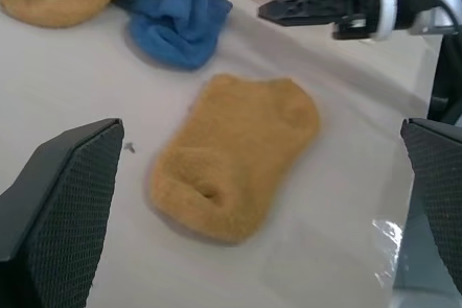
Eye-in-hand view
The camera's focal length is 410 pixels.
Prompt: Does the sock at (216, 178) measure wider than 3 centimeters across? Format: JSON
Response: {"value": true}

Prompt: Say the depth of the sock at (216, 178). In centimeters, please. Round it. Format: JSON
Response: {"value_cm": 24}

